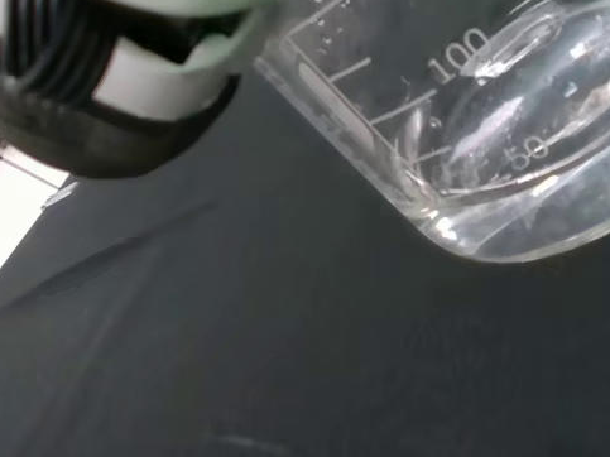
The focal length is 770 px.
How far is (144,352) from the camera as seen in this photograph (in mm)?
416

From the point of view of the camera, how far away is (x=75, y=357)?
466 mm

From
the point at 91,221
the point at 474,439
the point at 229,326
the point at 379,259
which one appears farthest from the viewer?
the point at 91,221

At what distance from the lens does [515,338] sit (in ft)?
0.86

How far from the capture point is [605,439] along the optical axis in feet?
0.71

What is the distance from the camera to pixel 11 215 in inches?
168.31

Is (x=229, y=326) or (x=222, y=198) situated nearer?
(x=229, y=326)

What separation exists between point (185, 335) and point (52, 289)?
0.725 ft

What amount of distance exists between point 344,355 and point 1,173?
5194 mm

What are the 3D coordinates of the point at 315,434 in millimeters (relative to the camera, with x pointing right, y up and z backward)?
(4, -77, -287)

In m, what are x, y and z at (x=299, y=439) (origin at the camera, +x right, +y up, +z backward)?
(-0.002, -0.079, -0.291)

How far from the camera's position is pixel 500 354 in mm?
261

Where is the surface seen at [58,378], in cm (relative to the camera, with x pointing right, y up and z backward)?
(-14.6, -8.9, -45.9)

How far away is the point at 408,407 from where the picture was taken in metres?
0.27

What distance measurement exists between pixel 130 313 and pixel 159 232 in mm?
85

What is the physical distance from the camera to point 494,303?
0.920 feet

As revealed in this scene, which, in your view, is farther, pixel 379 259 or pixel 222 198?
pixel 222 198

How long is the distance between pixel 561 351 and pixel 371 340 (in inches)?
3.19

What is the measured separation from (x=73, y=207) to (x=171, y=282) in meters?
0.29

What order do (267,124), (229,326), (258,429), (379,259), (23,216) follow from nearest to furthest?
(258,429)
(379,259)
(229,326)
(267,124)
(23,216)

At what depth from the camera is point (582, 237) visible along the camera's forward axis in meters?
0.28

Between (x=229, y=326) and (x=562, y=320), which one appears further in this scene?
(x=229, y=326)

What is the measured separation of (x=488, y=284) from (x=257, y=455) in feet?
0.36
